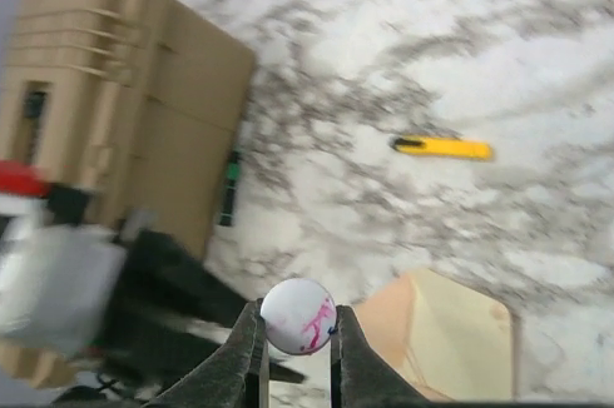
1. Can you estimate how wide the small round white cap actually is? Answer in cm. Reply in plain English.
Looks like 1.9cm.
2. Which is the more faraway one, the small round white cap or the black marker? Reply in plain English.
I think the black marker.
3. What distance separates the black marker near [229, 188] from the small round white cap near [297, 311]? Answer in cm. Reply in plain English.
I'd say 51.9cm.
